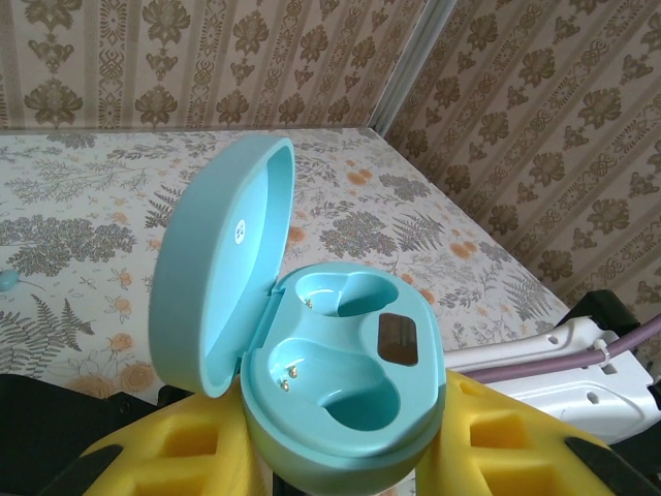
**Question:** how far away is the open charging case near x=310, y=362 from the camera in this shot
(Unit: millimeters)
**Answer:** 79

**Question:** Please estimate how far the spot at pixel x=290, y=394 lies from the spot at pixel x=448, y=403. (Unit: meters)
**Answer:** 0.029

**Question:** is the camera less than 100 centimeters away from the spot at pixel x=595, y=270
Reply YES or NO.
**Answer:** YES.

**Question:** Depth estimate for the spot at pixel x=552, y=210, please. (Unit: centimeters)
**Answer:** 79.8

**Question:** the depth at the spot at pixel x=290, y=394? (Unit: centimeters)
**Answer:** 6.8

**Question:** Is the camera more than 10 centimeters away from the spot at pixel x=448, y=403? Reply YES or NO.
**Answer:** NO.

